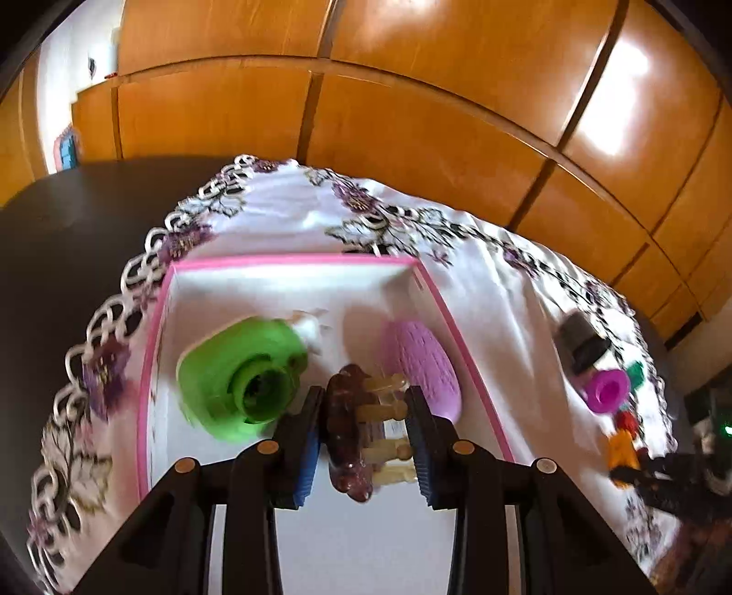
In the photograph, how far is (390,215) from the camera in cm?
30.9

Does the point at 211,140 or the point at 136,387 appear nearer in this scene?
the point at 136,387

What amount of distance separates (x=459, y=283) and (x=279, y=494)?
24.8 centimetres

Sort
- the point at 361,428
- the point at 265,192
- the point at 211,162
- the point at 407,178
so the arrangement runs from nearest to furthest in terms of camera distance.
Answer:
the point at 361,428 < the point at 265,192 < the point at 211,162 < the point at 407,178

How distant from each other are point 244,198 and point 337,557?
0.322 m

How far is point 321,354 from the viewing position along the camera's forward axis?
0.178m

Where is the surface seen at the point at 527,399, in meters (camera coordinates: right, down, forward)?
(0.140, 0.067, 0.203)

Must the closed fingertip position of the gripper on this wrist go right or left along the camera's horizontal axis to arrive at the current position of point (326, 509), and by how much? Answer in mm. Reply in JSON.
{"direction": "left", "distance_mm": 19}

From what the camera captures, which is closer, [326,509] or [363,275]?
[326,509]

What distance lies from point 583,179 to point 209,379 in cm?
58.8

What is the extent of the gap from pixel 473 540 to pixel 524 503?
0.028 m

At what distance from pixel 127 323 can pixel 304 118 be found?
351mm

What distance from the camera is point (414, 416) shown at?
0.094m

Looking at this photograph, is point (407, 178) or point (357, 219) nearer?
point (357, 219)

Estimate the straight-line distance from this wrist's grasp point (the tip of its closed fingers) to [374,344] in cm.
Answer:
6.5

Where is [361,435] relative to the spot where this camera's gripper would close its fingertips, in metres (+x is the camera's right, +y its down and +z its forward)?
(-0.001, 0.009, -0.029)

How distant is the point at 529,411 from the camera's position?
0.640 feet

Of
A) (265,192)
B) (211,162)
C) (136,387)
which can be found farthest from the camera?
(211,162)

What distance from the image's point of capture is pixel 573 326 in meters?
0.250

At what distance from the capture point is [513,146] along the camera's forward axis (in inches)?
12.99

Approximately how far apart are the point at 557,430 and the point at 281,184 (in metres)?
0.389

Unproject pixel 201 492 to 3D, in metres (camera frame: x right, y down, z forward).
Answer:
(-0.043, 0.046, 0.055)

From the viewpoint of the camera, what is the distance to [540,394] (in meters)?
0.210

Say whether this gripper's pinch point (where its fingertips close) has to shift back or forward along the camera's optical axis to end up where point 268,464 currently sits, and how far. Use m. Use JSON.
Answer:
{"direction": "back", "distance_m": 0.065}

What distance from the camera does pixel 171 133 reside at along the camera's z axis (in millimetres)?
311

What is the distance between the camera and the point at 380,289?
225mm

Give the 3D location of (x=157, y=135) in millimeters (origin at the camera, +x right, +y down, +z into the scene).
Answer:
(-357, -319, 307)
